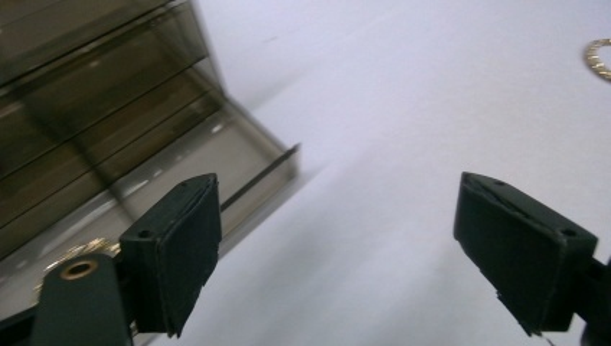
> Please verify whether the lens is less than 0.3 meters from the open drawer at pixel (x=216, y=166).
yes
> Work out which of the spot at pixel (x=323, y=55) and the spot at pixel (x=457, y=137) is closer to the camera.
the spot at pixel (x=457, y=137)
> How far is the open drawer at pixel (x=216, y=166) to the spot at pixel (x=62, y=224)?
0.083 meters
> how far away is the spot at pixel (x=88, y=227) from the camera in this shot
0.159 meters
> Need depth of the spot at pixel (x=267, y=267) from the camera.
0.151 meters
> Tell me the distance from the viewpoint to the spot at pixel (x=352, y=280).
0.148 meters
